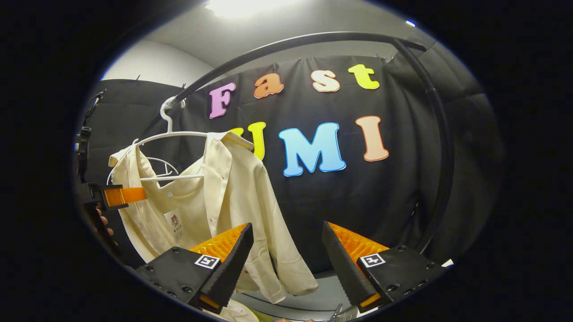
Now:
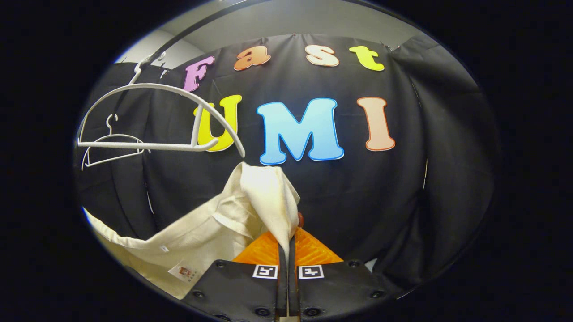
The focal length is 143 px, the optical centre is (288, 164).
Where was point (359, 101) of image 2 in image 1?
[357, 121]
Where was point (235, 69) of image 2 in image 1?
[256, 97]
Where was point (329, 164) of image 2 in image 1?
[335, 174]
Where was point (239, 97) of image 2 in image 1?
[263, 124]
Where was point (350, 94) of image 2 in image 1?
[350, 115]
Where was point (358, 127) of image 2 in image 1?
[357, 143]
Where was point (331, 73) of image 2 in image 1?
[333, 97]
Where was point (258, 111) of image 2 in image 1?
[280, 135]
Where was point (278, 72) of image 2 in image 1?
[291, 99]
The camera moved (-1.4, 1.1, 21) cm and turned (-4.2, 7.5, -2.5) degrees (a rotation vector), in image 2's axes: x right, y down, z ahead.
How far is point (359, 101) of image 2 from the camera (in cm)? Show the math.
In image 1: (357, 121)
Lens distortion: too large to triangulate
Depth by eye: about 55.9 cm
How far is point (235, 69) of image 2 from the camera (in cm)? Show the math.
In image 1: (256, 97)
Lens distortion: too large to triangulate
Depth by eye: about 60.7 cm
